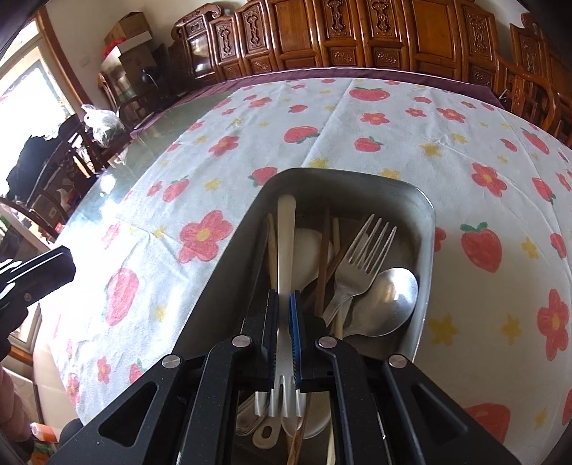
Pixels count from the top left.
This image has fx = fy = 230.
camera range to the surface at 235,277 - 6.0 inches
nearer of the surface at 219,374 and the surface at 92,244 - the surface at 219,374
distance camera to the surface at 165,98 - 50.7 inches
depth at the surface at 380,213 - 6.5 inches
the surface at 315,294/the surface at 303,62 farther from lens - the surface at 303,62
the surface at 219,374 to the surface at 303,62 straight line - 52.1 inches
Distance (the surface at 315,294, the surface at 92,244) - 16.5 inches
